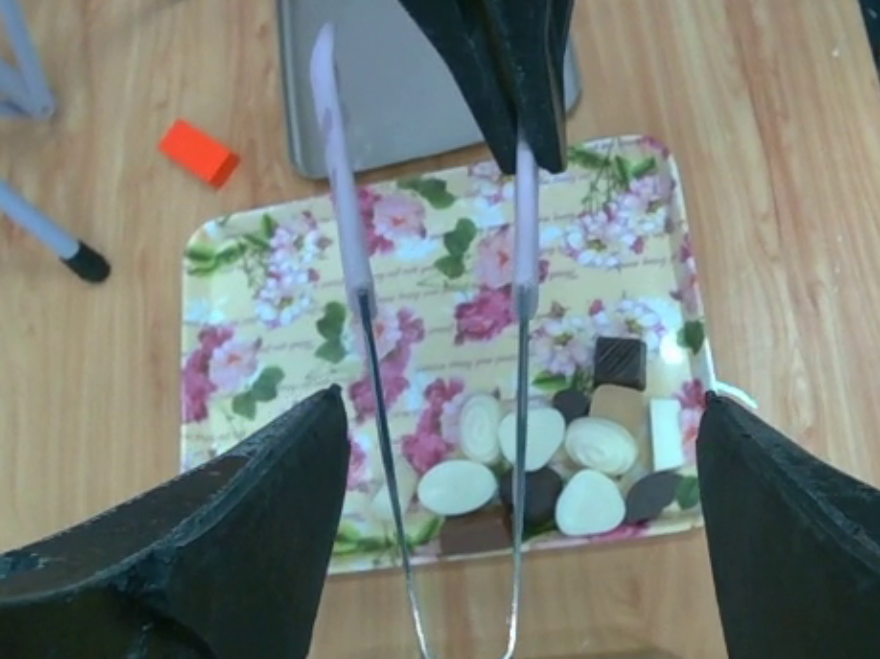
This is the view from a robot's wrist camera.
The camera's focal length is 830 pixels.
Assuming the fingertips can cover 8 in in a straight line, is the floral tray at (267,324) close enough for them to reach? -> Nope
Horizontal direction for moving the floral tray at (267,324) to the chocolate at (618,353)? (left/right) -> Right
